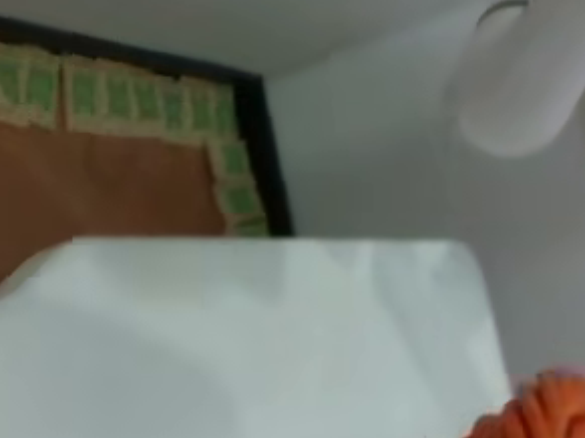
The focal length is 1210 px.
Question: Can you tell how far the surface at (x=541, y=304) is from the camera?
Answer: 5.1 feet, roughly.

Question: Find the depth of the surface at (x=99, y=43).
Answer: Estimated at 5.2 feet.

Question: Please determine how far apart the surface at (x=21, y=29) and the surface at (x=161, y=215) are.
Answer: Just about 1.1 feet.

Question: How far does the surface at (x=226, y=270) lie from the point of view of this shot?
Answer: It's about 1.8 feet away.

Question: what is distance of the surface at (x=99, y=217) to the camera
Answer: Roughly 5.1 feet from the viewpoint.

